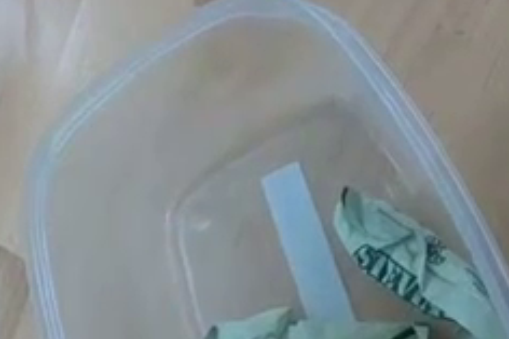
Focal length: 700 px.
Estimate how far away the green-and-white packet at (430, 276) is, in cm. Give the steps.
Physical span ≈ 1.4 cm
Endpoints: (407, 301), (453, 252)
Span in pixels = √((453 − 407)² + (301 − 252)²) = 67 px
Distance from the camera = focal length × physical span ÷ span in pixels = 700 × 1.4 ÷ 67 = 14.6 cm
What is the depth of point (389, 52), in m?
0.174
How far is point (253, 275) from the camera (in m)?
0.191
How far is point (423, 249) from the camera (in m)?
0.146
